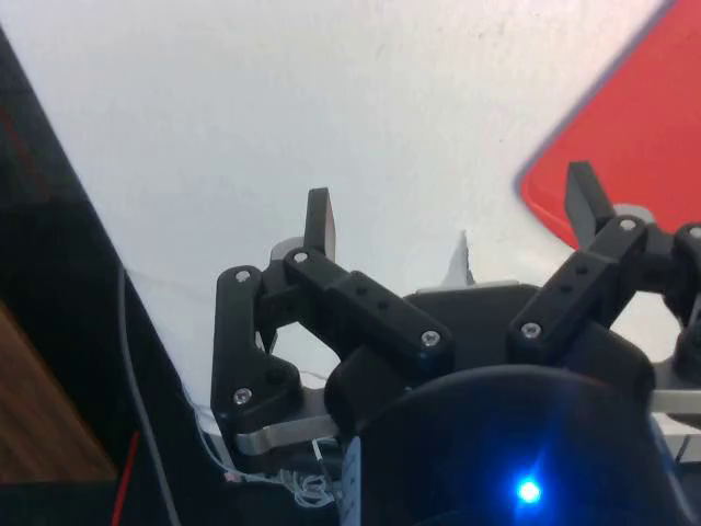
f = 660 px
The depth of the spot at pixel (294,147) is 625 mm.
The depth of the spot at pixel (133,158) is 639 mm.
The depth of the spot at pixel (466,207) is 672 mm.
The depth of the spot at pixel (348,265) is 731 mm.
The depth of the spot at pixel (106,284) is 1785 mm.
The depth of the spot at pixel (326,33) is 546 mm.
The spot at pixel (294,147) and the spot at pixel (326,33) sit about 116 mm from each other.
